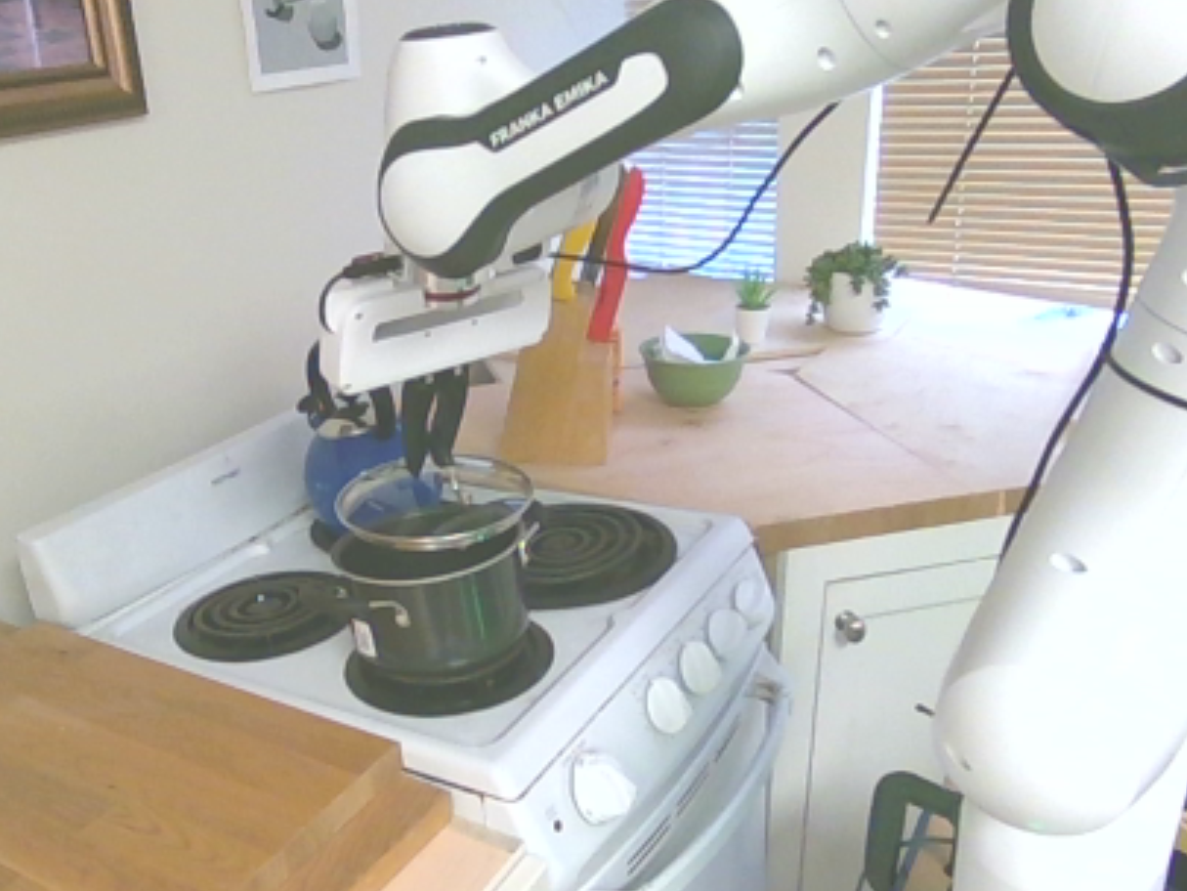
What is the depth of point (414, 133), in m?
0.712
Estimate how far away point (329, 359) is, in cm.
87.4
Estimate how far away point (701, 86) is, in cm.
60.2
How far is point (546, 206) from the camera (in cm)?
74.2
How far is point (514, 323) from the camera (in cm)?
94.5
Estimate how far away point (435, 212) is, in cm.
70.7
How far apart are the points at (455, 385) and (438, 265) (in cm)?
22.6
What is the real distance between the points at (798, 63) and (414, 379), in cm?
40.4
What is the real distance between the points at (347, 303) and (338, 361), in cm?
4.4
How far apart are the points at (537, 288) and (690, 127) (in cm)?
31.2
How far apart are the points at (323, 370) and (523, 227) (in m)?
0.221
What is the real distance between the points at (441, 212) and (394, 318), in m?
0.180
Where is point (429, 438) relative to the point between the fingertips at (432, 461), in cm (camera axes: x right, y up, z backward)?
-0.2, 1.8, 3.0
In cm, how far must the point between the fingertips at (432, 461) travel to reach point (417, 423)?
4.7
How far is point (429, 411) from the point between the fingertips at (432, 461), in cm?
5.8
